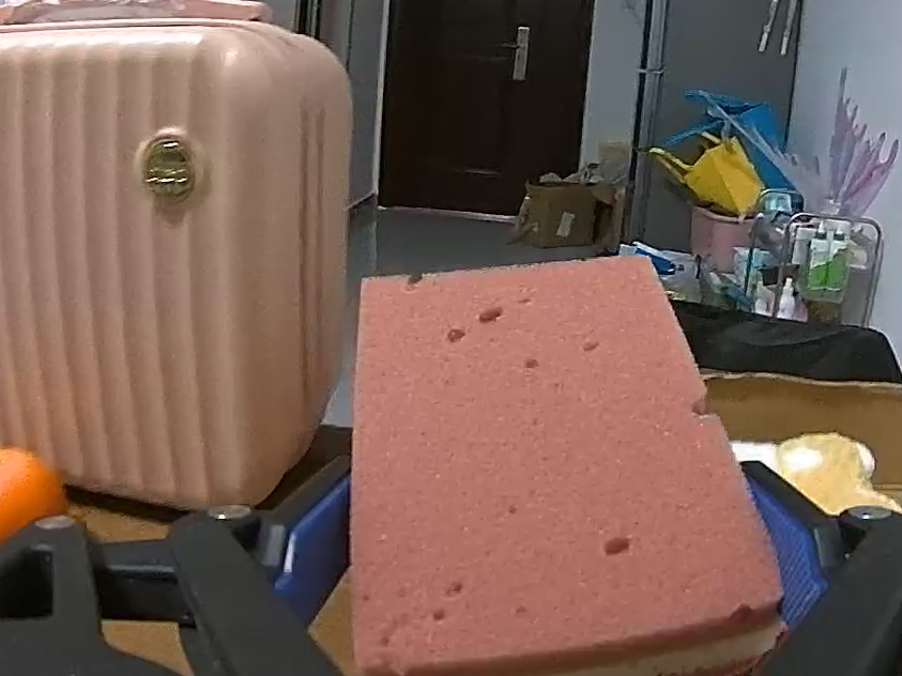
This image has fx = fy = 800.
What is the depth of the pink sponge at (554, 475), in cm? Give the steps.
Real size ≈ 6.6 cm
Endpoints: (351, 482), (741, 470)
Size in the image = √((741 - 351)² + (482 - 470)²) = 390 px
Distance = focal length × real size / size in the image = 800 × 6.6 / 390 = 13.5 cm
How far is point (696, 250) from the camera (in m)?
2.759
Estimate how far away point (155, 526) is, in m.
0.351
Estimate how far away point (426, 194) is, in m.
4.791
